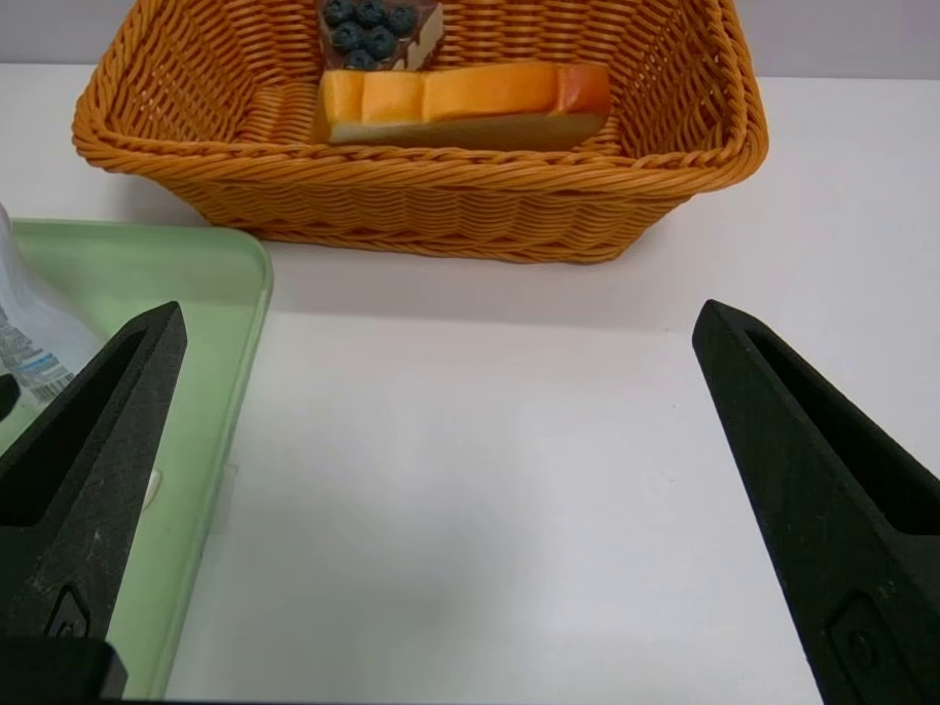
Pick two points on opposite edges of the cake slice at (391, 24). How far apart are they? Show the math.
Actual size ≈ 6.8 cm
Endpoints: (319, 24), (443, 24)
Size in pixels = 443 − 319 = 124 px
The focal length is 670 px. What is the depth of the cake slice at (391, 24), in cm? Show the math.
Distance = focal length × actual size ÷ size in pixels = 670 × 6.8 ÷ 124 = 36.7 cm
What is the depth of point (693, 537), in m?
0.26
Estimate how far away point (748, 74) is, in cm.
28.3
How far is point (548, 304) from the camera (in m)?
0.33
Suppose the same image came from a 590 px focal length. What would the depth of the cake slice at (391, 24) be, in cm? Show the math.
Distance = focal length × actual size ÷ size in pixels = 590 × 6.8 ÷ 124 = 32.4 cm
